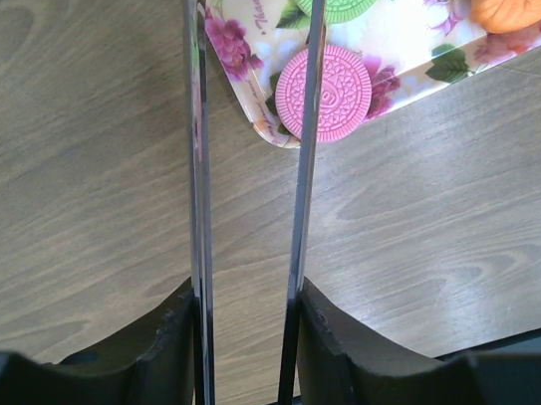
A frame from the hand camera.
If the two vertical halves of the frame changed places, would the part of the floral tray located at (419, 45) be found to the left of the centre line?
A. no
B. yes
B
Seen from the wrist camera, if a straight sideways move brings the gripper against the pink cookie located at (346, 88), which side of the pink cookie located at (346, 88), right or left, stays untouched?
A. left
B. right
B
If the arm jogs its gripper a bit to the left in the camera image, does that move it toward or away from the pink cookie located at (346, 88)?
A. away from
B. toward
A
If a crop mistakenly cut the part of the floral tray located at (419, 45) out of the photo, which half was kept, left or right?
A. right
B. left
B
